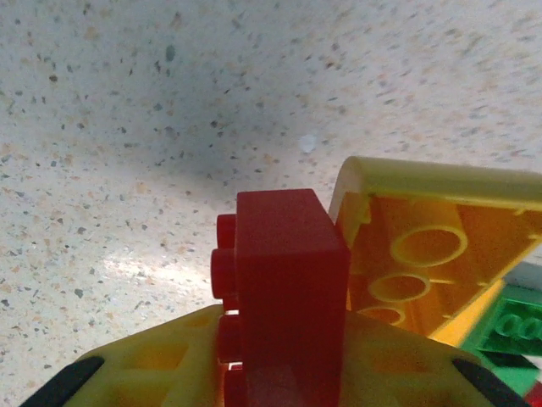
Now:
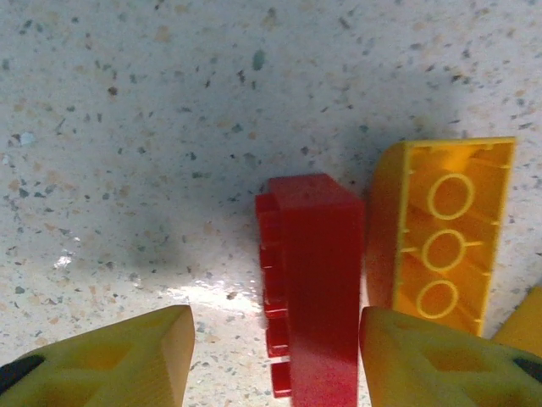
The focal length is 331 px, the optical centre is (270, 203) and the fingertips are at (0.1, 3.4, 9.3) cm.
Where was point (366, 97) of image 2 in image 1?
[259, 80]
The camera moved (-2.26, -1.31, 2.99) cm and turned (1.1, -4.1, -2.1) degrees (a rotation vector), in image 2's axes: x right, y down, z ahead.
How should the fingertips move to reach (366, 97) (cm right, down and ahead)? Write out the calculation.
In image 1: (259, 80)
Lens distortion: small
Corrected for the turn = (259, 80) rotated by (-1.1, 4.1, 2.1) degrees = (287, 87)
Parallax in x = 287 - 366 = -79 px
Pixels from centre = 287 - 270 = 17 px
Depth = (focal length × move right - pixels from centre × move ahead) / parallax = (331 × (-2.26) - 17 × 2.99) / (-79) = (-748.06 - 50.83) / (-79) = -798.89 / (-79) = 10.1 cm
Right of the camera = (x - centre x) × depth / focal length = (366 - 270) × 10.1 / 331 = 2.9 cm
Down from the camera = (y - centre y) × depth / focal length = (97 - 203) × 10.1 / 331 = -3.2 cm
From the fingertips = (right, down, depth) - fingertips = (2.9, -3.2, 10.1) - (0.1, 3.4, 9.3) = (2.8, -6.6, 0.8) cm
Would the fingertips close on that exact spot? no
